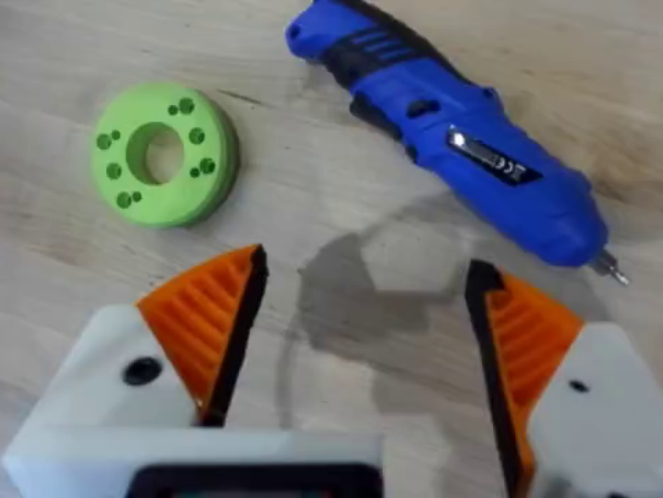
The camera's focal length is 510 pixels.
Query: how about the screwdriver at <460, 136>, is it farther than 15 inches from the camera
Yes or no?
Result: no
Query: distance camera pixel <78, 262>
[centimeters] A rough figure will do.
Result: 34 centimeters
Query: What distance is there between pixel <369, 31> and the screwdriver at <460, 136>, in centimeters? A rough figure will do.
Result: 7 centimeters
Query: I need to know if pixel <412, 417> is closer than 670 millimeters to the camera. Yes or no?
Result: yes
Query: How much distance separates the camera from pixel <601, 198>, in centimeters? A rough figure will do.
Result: 28 centimeters
